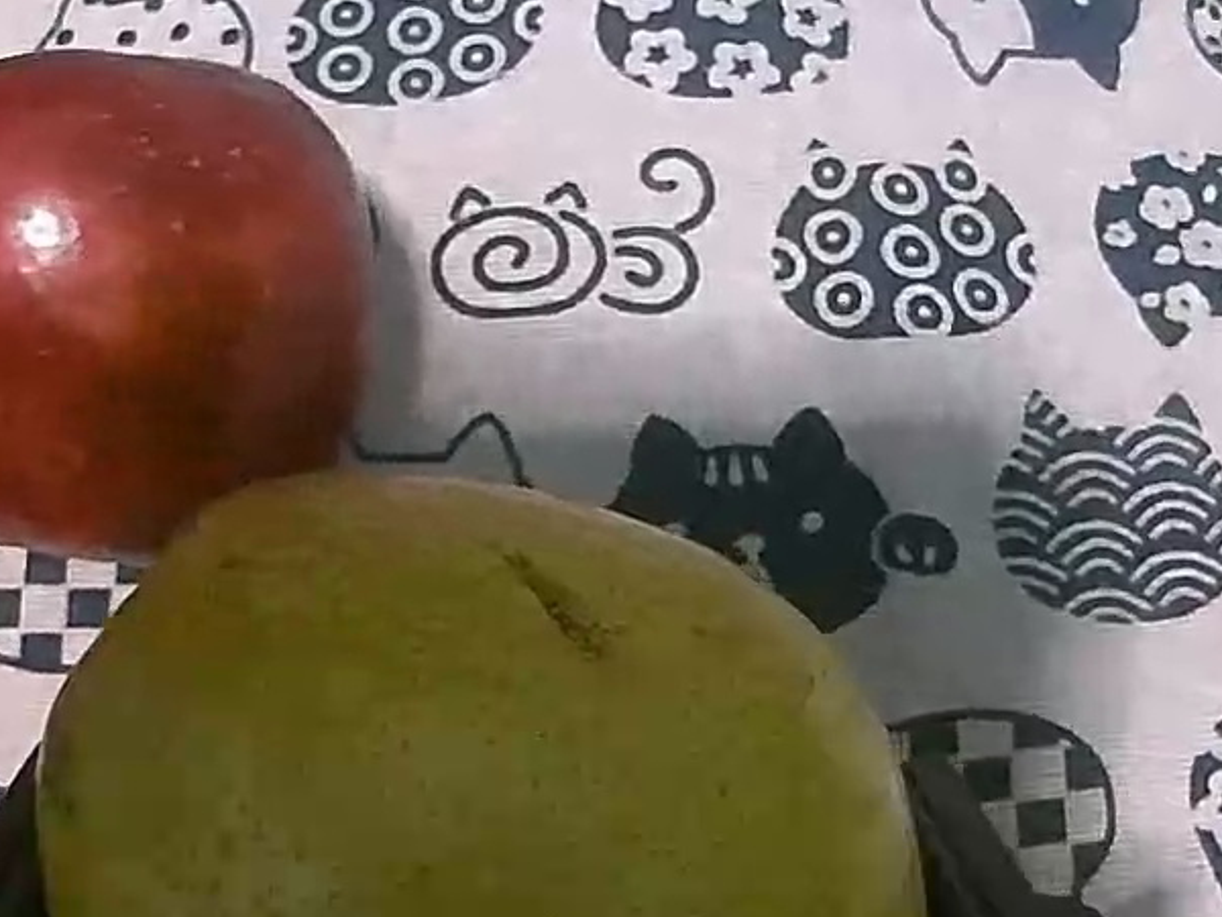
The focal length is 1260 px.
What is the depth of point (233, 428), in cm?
13.5
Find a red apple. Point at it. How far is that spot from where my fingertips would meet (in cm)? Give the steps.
Where the fingertips would meet: pixel (500, 799), depth ≈ 12.9 cm
Red apple: pixel (96, 278), depth ≈ 12.3 cm
Forward = object depth − fingertip depth = 12.3 − 12.9 = -0.6 cm
Right of the fingertips ≈ -4.1 cm
Down from the fingertips ≈ -5.4 cm
Total distance = √(forward² + right² + down²) = √((-0.6)² + (-4.1)² + (-5.4)²) = 6.8 cm
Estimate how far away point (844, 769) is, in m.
0.08
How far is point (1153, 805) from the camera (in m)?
0.15
